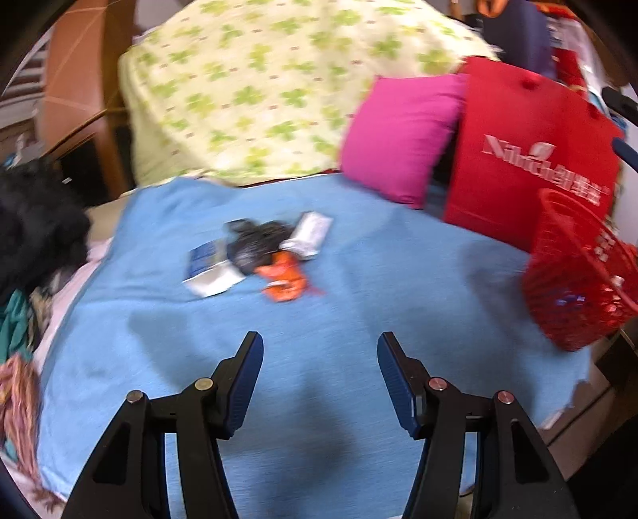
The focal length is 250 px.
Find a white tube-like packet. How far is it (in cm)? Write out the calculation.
Position in the image: (309, 234)
Edges: (295, 227), (323, 243)
Span in the image = sqrt((323 - 295)^2 + (243 - 227)^2) = 32 px
True span: about 4.7 cm
Depth = focal length * true span / span in the image = 250 * 4.7 / 32 = 36.7 cm
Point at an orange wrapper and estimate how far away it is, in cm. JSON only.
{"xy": [285, 278], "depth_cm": 29.0}
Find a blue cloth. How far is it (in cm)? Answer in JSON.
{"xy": [358, 319], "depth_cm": 25.5}
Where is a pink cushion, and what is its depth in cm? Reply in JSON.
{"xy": [398, 136], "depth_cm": 45.5}
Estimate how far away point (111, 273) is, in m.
0.373
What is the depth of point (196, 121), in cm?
73.1
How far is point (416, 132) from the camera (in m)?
0.426
